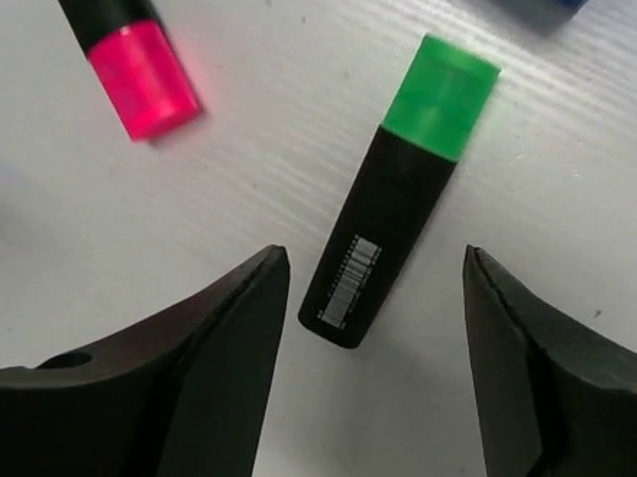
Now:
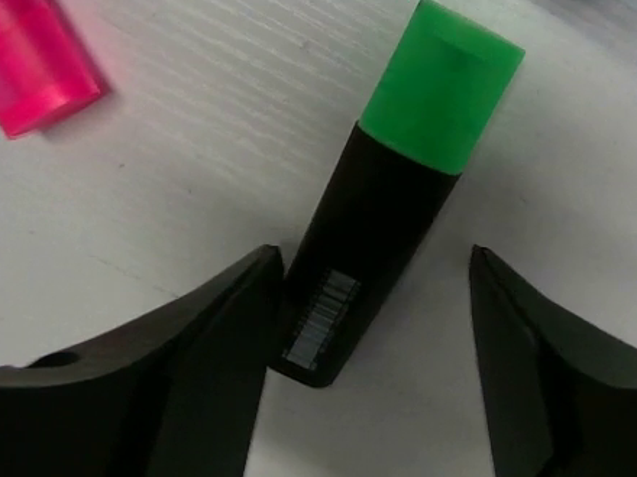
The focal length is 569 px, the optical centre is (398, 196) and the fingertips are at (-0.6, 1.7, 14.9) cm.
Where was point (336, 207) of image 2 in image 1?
[364, 188]
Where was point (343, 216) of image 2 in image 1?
[368, 193]
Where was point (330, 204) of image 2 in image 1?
[360, 187]
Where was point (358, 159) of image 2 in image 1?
[381, 148]
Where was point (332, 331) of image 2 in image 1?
[358, 293]
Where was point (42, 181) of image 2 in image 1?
[147, 180]
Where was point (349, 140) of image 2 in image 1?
[374, 139]
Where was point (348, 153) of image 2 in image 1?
[373, 147]
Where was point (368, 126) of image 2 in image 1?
[388, 125]
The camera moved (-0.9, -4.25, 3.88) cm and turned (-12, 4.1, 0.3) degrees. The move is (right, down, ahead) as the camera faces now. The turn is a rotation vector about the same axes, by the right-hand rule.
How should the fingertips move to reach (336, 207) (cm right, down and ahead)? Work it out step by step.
Same point in image 1: (364, 188)
Lens distortion: small
With the camera's turn undone = (364, 188) rotated by (12, -4.1, -0.3) degrees = (321, 66)
Shift in y = 66 − 207 = -141 px
Pixels from centre = 66 − 196 = -130 px
Depth = (focal length × move down − pixels from centre × move ahead) / shift = (569 × (-4.25) − (-130) × 3.88) / (-141) = (-2418.25 − (-504.4)) / (-141) = -1913.85 / (-141) = 13.6 cm
Right of the camera = (x − centre x) × depth / focal length = (336 − 398) × 13.6 / 569 = -1.5 cm
Down from the camera = (y − centre y) × depth / focal length = (207 − 196) × 13.6 / 569 = 0.3 cm
Offset = (right, down, depth) − fingertips = (-1.5, 0.3, 13.6) − (-0.6, 1.7, 14.9) = (-0.9, -1.4, -1.3) cm
If I closed now, would that point be between the fingertips? no
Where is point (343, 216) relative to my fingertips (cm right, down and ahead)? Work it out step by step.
Same point in image 1: (368, 193)
Lens distortion: small
With the camera's turn undone = (368, 193) rotated by (12, -4.1, -0.3) degrees = (325, 72)
Shift in y = 72 − 216 = -144 px
Pixels from centre = 72 − 196 = -124 px
Depth = (focal length × move down − pixels from centre × move ahead) / shift = (569 × (-4.25) − (-124) × 3.88) / (-144) = (-2418.25 − (-481.12)) / (-144) = -1937.13 / (-144) = 13.5 cm
Right of the camera = (x − centre x) × depth / focal length = (343 − 398) × 13.5 / 569 = -1.3 cm
Down from the camera = (y − centre y) × depth / focal length = (216 − 196) × 13.5 / 569 = 0.5 cm
Offset = (right, down, depth) − fingertips = (-1.3, 0.5, 13.5) − (-0.6, 1.7, 14.9) = (-0.7, -1.2, -1.4) cm
If I closed now, would that point be between the fingertips? no
